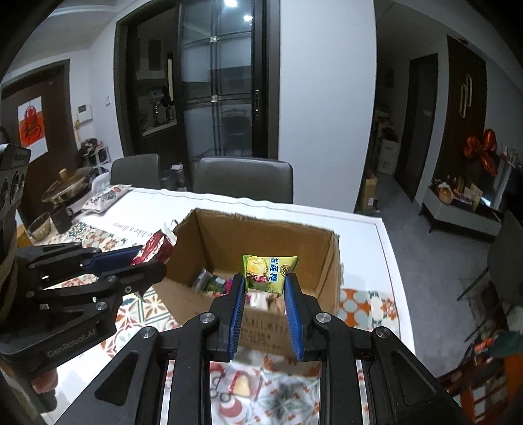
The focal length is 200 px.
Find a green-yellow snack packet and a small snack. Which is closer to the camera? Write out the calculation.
Green-yellow snack packet: at (264, 273), depth ≈ 11.7 cm
Small snack: at (160, 244), depth ≈ 14.2 cm
Depths: 11.7 < 14.2
Answer: green-yellow snack packet
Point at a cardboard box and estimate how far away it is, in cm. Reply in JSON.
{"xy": [365, 201], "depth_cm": 134.6}
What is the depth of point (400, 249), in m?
1.482
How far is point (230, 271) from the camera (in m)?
0.391
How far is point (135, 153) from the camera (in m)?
1.692
